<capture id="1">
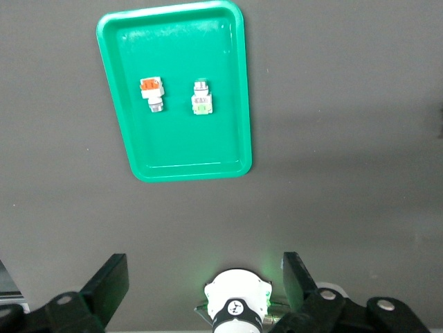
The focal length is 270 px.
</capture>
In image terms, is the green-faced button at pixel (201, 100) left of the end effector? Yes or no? Yes.
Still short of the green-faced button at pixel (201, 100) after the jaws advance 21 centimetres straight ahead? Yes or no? Yes.
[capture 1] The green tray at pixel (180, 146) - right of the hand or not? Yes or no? No.
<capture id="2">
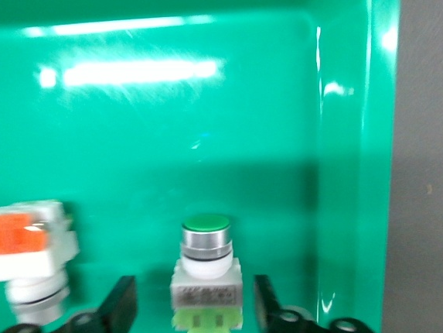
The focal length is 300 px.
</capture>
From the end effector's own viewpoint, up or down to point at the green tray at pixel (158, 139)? Up.
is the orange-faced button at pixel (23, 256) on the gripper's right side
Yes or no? No.
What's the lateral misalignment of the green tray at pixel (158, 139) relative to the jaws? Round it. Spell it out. Left: two centimetres.
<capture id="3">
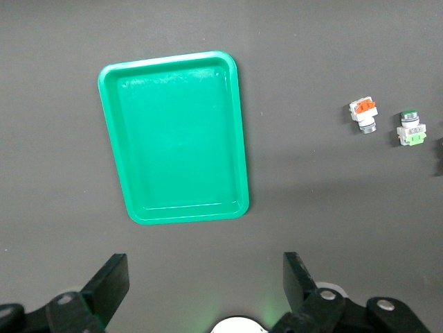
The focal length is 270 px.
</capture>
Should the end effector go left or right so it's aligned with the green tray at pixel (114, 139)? Left.
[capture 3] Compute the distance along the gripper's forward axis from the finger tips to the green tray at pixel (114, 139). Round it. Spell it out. Thirty-eight centimetres.
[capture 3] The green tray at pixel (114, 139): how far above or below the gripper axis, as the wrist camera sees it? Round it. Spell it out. Up: nine centimetres.
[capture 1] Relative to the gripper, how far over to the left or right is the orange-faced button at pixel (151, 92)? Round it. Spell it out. Left: thirteen centimetres.
